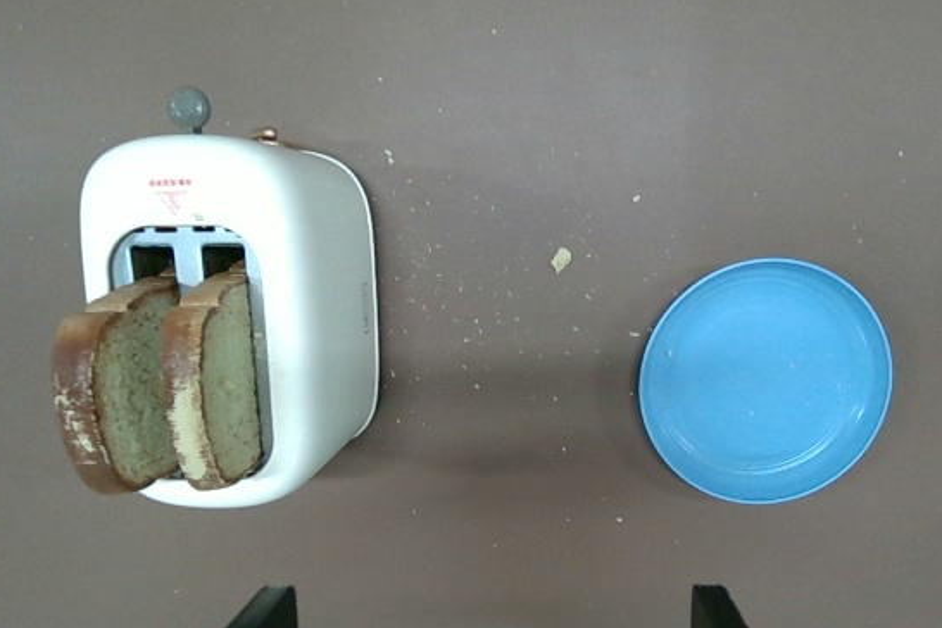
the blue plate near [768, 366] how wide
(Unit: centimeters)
roughly 20 cm
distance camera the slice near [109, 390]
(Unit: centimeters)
33 cm, roughly.
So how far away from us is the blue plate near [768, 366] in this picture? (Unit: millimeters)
Roughly 537 mm.
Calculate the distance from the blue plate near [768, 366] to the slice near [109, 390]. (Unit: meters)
It's about 0.45 m.
